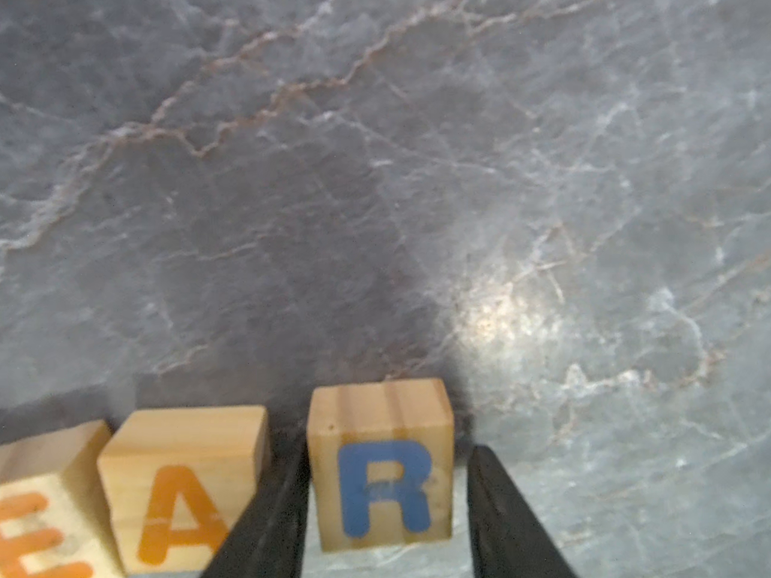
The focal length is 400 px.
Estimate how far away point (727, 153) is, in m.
0.083
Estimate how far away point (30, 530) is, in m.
0.082
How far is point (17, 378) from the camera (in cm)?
8.8
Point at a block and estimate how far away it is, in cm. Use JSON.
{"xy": [381, 432], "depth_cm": 7.9}
